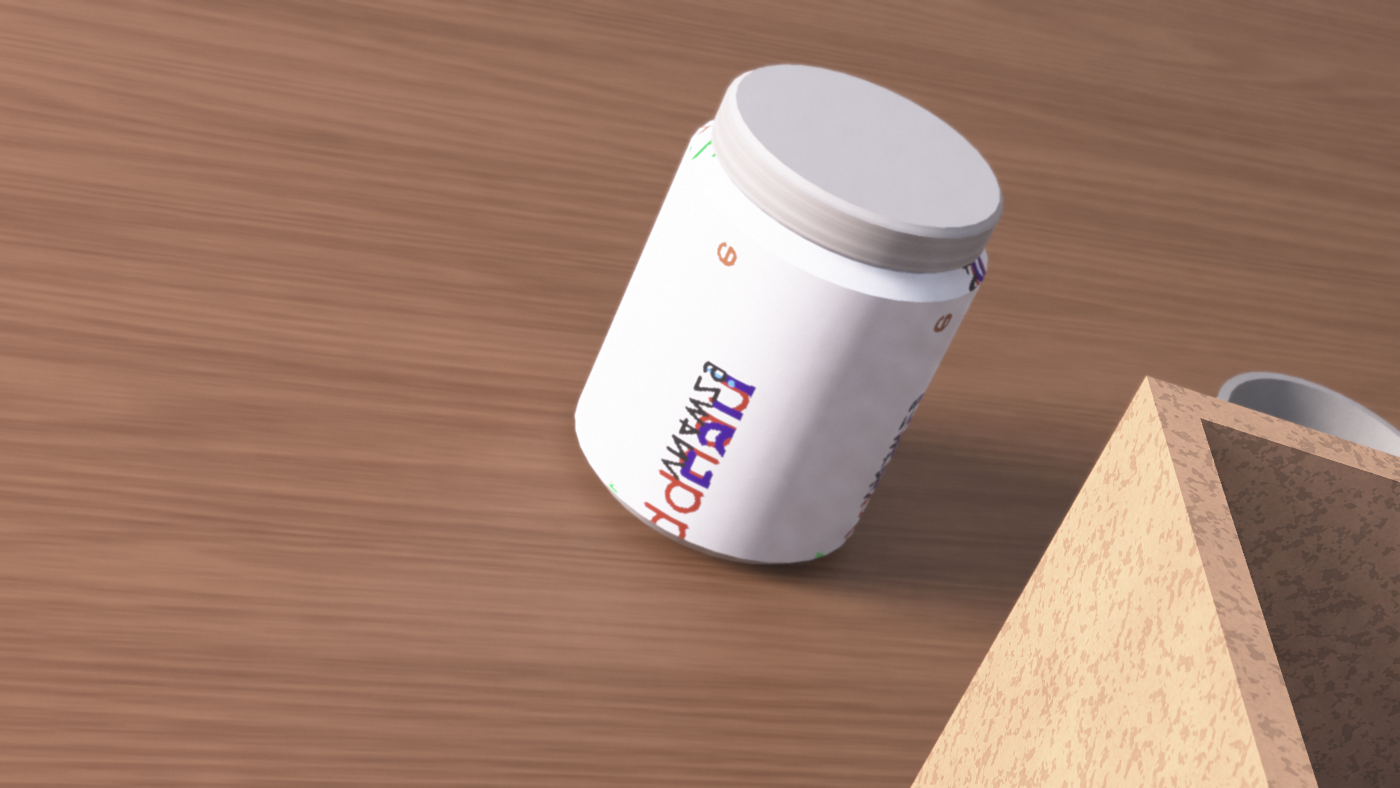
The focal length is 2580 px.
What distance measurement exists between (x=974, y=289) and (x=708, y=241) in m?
0.073

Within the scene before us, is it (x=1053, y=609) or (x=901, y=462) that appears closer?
(x=1053, y=609)

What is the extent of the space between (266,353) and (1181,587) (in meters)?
0.394

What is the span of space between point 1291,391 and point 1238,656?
39.8 cm

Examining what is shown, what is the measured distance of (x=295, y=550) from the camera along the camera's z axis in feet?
2.134

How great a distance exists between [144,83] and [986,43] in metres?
0.412

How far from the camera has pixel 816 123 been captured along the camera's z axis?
2.246 feet

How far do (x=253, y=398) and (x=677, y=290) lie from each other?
0.119m

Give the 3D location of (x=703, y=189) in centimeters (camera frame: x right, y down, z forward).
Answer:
(0.1, -5.4, 67.4)

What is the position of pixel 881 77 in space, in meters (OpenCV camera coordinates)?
(0.072, -0.125, 1.021)

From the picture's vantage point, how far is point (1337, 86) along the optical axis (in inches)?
47.53

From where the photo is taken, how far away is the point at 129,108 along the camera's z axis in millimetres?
792

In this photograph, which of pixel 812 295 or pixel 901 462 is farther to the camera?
pixel 901 462

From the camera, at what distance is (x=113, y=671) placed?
1.940 ft

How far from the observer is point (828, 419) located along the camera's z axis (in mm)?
685

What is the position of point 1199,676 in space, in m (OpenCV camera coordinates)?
(0.069, 0.039, 0.357)

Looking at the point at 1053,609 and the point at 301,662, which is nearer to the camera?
the point at 1053,609

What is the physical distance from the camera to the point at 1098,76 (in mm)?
1107

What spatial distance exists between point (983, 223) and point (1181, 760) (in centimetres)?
33.4

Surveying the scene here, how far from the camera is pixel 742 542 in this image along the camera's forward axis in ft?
2.316

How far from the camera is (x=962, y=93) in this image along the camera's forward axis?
1.038 meters

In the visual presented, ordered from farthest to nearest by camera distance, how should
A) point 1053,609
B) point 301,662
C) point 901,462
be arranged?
point 901,462 > point 301,662 > point 1053,609

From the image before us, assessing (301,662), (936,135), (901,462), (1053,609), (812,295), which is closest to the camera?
(1053,609)
